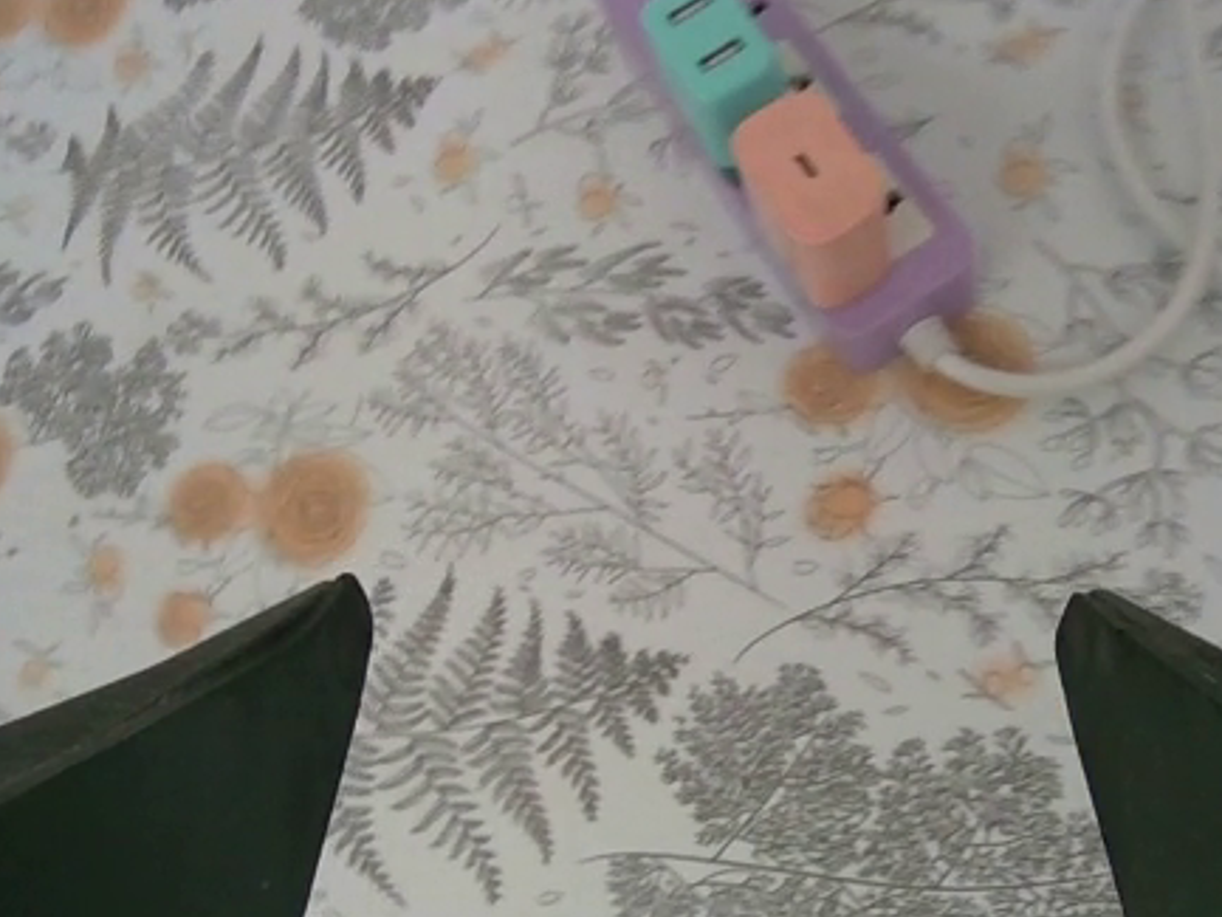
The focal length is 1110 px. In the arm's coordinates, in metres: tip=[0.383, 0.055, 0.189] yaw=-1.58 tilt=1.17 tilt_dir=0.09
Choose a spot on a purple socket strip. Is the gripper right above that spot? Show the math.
Purple socket strip: pixel (898, 311)
Going straight down, the gripper lands at: (855, 710)
Offset right in the image ≈ 0.018 m
Offset up in the image ≈ 0.107 m
Image right, in the arm's axes = (cos(yaw), sin(yaw)) = (cos(-1.58), sin(-1.58)) = (-0.009, -1.000)
Image up, in the arm's axes = (-sin(yaw), cos(yaw)) = (1.000, -0.009)
Move = offset right · image right + offset up · image up = 0.018 · (-0.009, -1.000) + 0.107 · (1.000, -0.009) = (0.107, -0.019) m
Goal = tip + move = (0.383, 0.055) + (0.107, -0.019) = (0.490, 0.036) m
Length of the move = √(0.107² + (-0.019)²) = 0.109 m
Lined up (within 0.02 m)? 0.109 ≥ 0.02, so no
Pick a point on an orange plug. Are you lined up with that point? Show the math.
Orange plug: pixel (817, 193)
Going straight down, the gripper lands at: (855, 710)
Offset right in the image ≈ 0.002 m
Offset up in the image ≈ 0.122 m
Image right, in the arm's axes = (cos(yaw), sin(yaw)) = (cos(-1.58), sin(-1.58)) = (-0.009, -1.000)
Image up, in the arm's axes = (-sin(yaw), cos(yaw)) = (1.000, -0.009)
Move = offset right · image right + offset up · image up = 0.002 · (-0.009, -1.000) + 0.122 · (1.000, -0.009) = (0.122, -0.003) m
Goal = tip + move = (0.383, 0.055) + (0.122, -0.003) = (0.505, 0.052) m
Length of the move = √(0.122² + (-0.003)²) = 0.122 m
Lined up (within 0.02 m)? 0.122 ≥ 0.02, so no
